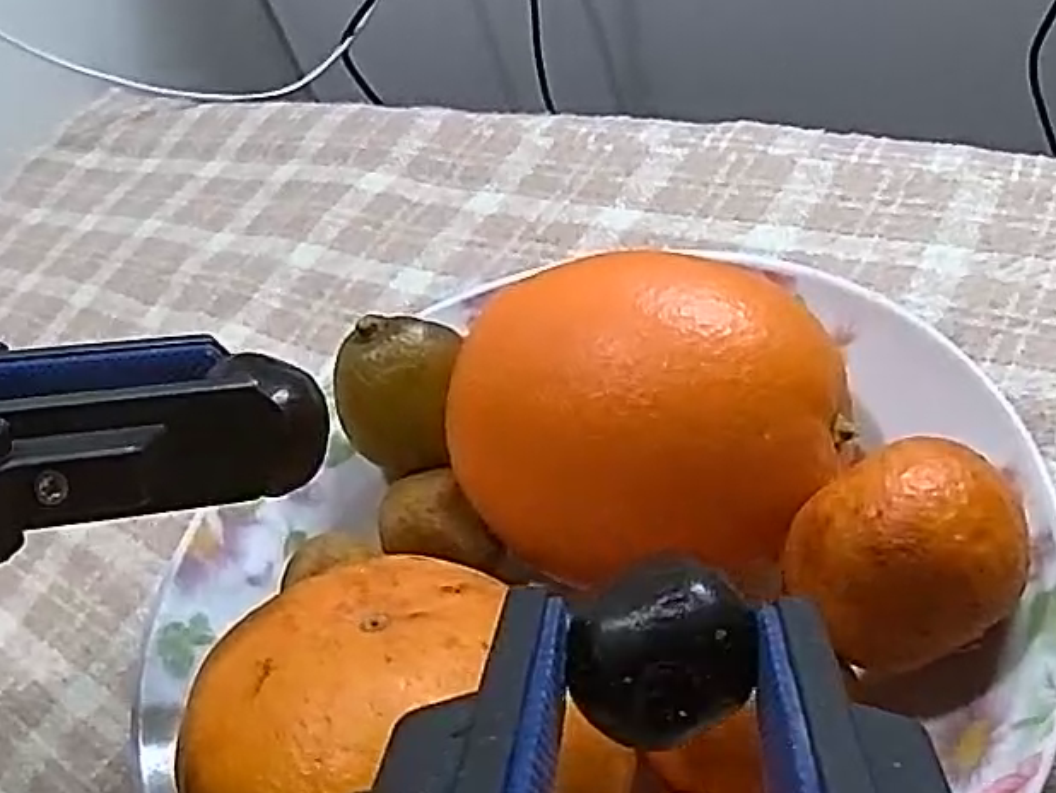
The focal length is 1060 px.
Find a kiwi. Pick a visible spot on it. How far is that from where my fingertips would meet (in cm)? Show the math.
Where the fingertips would meet: at (658, 649), depth ≈ 12.9 cm
Kiwi: at (390, 378), depth ≈ 20.9 cm
Ahead = object depth − fingertip depth = 20.9 − 12.9 = 8.0 cm
Right of the fingertips ≈ -5.3 cm
Down from the fingertips ≈ -3.3 cm
Total distance = √(ahead² + right² + down²) = √(8.0² + (-5.3)² + (-3.3)²) = 10.1 cm
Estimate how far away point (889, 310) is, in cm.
20.9
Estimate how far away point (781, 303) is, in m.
0.18
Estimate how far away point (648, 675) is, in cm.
11.9
